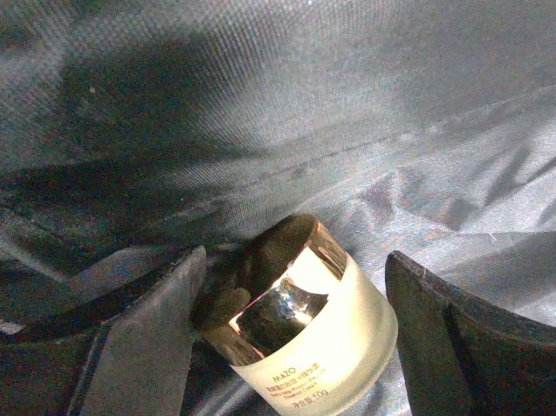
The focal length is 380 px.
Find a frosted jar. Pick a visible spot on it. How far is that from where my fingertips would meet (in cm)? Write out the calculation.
Where the fingertips would meet: at (295, 258), depth ≈ 14.9 cm
Frosted jar: at (304, 337), depth ≈ 10.3 cm
Ahead = object depth − fingertip depth = 10.3 − 14.9 = -4.6 cm
Right of the fingertips ≈ 0.3 cm
Down from the fingertips ≈ 1.6 cm
Total distance = √(ahead² + right² + down²) = √((-4.6)² + 0.3² + 1.6²) = 4.9 cm
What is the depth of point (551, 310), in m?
0.18
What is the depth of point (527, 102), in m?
0.13
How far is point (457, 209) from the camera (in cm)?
16.7
